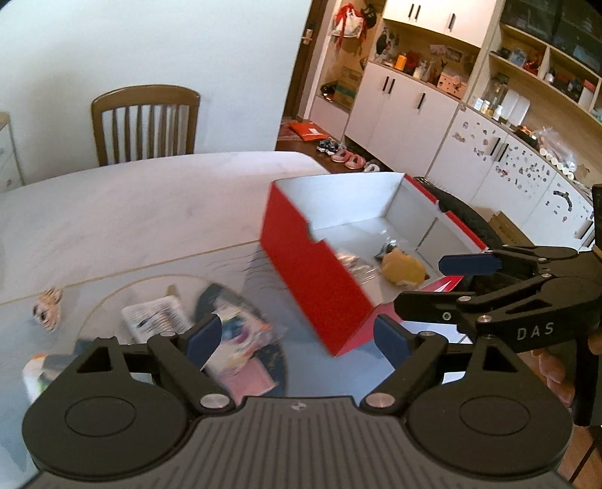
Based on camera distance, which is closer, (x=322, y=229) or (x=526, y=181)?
(x=322, y=229)

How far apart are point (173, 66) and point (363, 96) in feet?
6.150

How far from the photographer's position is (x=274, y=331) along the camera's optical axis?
0.320 meters

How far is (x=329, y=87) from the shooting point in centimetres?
259.9

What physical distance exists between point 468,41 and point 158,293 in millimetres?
2300

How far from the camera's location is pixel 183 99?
89.7 centimetres

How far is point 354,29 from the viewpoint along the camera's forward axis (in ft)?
7.148

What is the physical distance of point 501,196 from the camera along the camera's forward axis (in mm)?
1458

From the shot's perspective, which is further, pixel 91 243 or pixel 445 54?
pixel 445 54

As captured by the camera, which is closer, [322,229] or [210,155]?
[322,229]

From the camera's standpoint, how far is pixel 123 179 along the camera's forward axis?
44.9 cm

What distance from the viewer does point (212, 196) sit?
18.66 inches

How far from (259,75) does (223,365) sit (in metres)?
1.216

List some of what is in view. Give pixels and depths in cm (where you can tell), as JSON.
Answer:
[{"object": "red box", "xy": [312, 286], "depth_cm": 31.9}, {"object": "loose packets", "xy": [225, 331]}]

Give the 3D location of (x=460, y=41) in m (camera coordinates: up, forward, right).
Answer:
(1.563, 1.394, 1.211)

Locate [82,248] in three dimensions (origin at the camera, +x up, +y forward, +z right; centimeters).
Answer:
(0.3, 32.2, -31.5)

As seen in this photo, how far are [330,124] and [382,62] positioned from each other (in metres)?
0.884

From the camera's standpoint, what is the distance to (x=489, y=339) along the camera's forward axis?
82 millimetres
